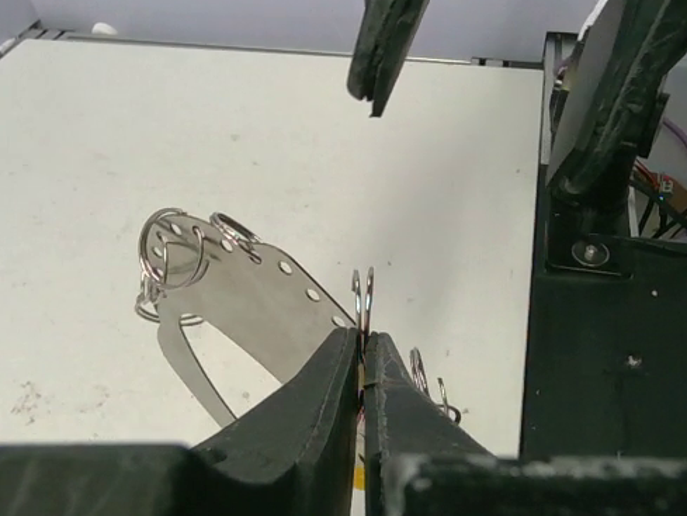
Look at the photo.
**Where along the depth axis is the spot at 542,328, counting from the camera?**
Approximately 0.453 metres.

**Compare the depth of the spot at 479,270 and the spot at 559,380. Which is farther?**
That's the spot at 479,270.

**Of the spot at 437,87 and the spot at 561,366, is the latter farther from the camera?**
No

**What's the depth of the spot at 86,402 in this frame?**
Estimated at 0.450 metres.

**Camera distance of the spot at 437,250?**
It's about 0.524 metres away.

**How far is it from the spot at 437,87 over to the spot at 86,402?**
Approximately 0.495 metres.

